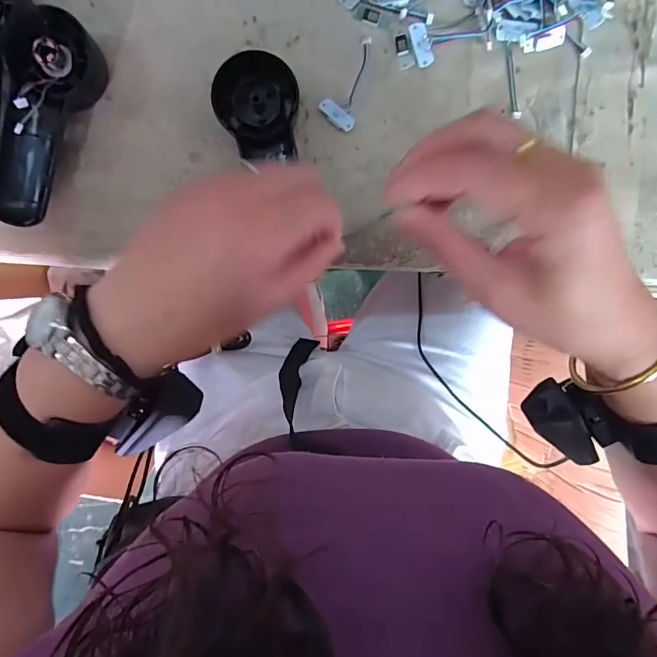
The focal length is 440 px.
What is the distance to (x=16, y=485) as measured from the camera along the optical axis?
0.852ft

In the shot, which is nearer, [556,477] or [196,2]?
[196,2]

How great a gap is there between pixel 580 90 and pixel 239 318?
325 millimetres

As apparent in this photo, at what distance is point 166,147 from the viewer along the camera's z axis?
344 mm

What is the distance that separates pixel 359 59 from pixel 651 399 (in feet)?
1.000

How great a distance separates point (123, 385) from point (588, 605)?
21.5 cm

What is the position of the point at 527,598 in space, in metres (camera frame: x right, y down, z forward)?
(0.071, 0.096, 0.155)

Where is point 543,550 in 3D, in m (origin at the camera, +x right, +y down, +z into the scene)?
(0.083, 0.086, 0.168)

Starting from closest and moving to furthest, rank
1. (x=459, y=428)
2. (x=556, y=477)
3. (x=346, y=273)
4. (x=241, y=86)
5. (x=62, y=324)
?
(x=62, y=324) < (x=241, y=86) < (x=459, y=428) < (x=556, y=477) < (x=346, y=273)

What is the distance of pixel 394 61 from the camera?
33.7cm

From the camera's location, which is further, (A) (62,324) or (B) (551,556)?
(A) (62,324)

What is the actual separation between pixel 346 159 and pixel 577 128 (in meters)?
0.183

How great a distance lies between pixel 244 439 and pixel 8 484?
0.576 feet

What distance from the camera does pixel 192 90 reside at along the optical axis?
13.37 inches

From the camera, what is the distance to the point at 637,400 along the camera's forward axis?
0.236m

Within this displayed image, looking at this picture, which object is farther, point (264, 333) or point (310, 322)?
point (310, 322)

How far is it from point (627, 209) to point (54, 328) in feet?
1.336

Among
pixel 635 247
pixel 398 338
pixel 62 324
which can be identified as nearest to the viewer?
pixel 62 324

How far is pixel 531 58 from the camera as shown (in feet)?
1.110

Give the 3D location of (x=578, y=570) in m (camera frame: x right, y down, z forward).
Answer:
(0.091, 0.088, 0.160)

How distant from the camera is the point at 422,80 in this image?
0.342 m

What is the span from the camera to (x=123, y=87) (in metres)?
0.342

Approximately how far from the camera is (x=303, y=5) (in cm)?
33.6
